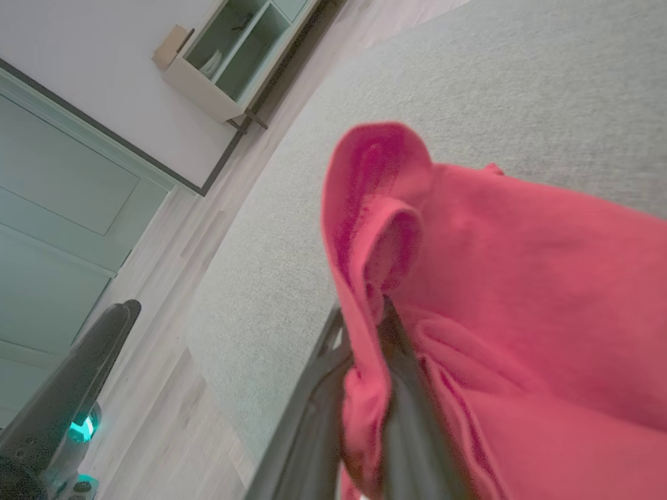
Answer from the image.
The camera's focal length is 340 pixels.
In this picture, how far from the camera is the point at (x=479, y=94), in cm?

~24.8 cm

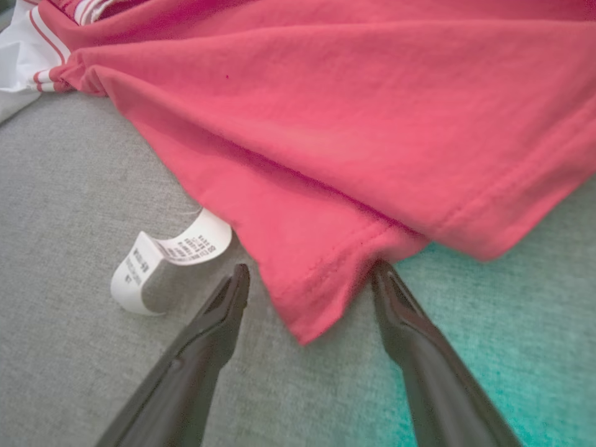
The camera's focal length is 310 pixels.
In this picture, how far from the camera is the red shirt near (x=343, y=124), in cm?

~12.0 cm

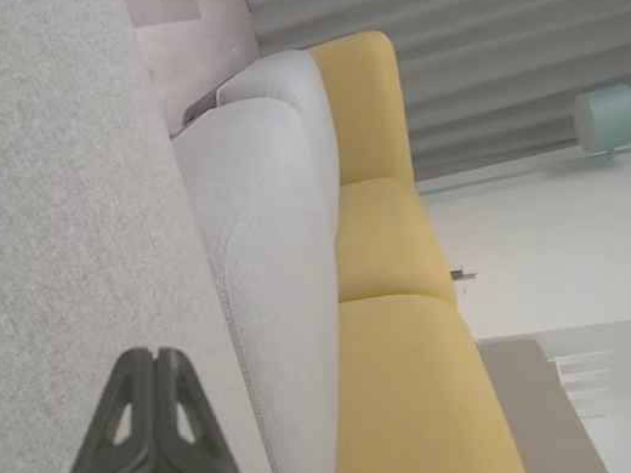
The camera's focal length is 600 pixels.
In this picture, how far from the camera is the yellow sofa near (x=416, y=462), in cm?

~111.3 cm

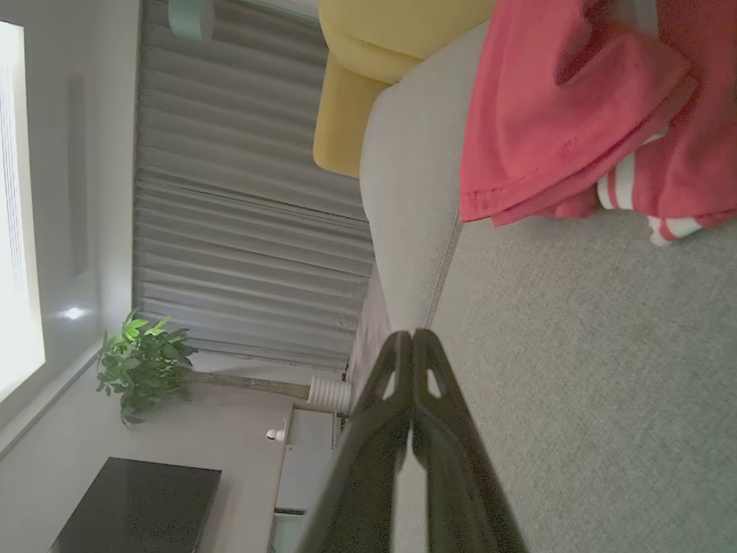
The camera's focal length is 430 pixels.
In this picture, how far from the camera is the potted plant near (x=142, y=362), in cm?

~341.0 cm

